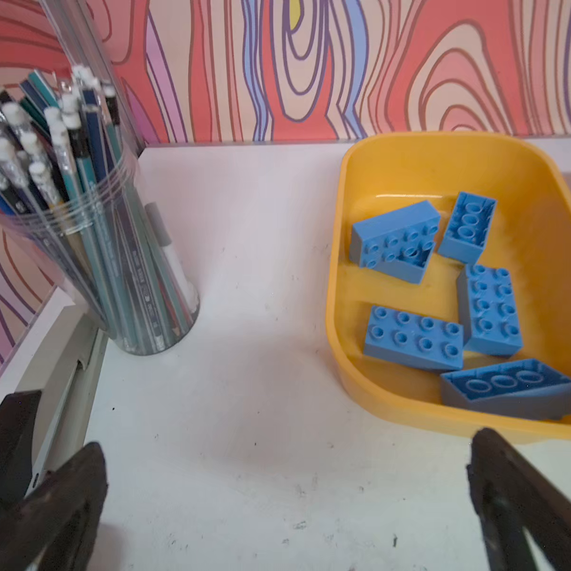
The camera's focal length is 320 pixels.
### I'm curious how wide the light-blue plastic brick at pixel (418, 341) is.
About 0.035 m.

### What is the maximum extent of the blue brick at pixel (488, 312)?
About 0.067 m.

